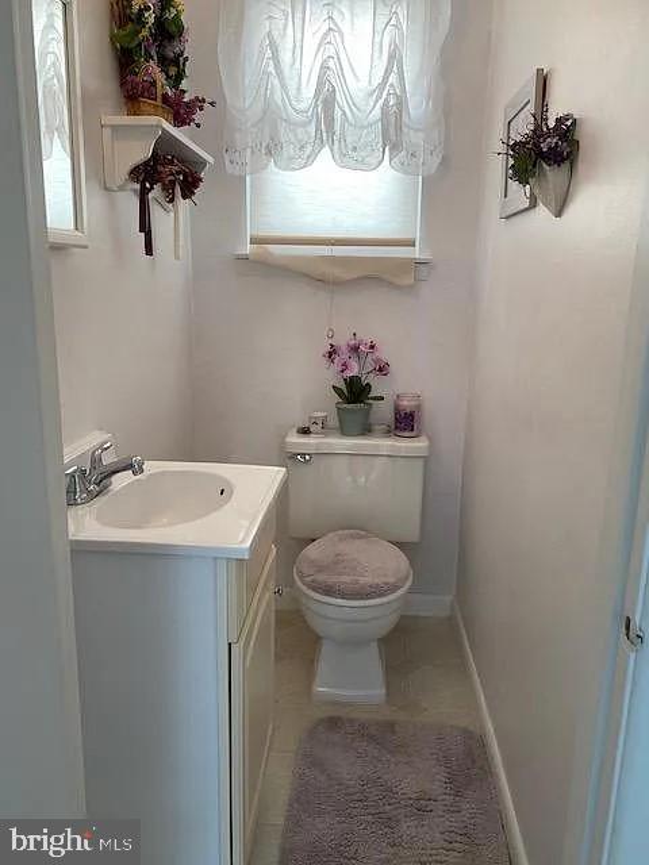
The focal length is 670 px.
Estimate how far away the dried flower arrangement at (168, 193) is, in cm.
177.6
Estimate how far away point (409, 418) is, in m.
2.490
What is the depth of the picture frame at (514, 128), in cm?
176.8
